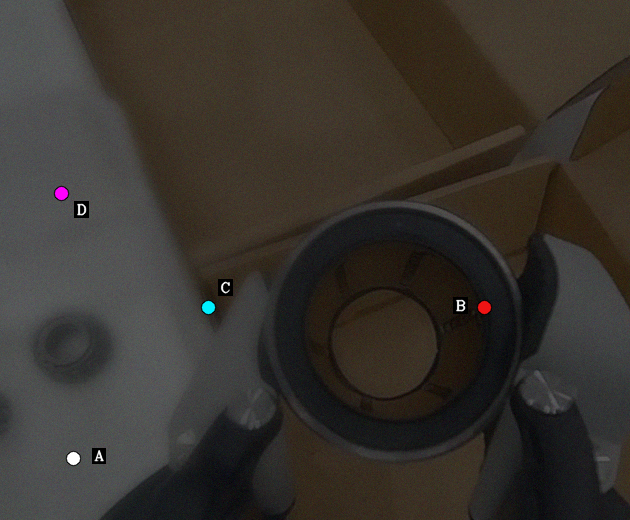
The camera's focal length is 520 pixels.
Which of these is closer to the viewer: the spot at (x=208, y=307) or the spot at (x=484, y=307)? the spot at (x=484, y=307)
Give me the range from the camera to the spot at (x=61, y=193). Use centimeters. 29.9 centimetres
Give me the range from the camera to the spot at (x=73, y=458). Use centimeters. 27.3 centimetres
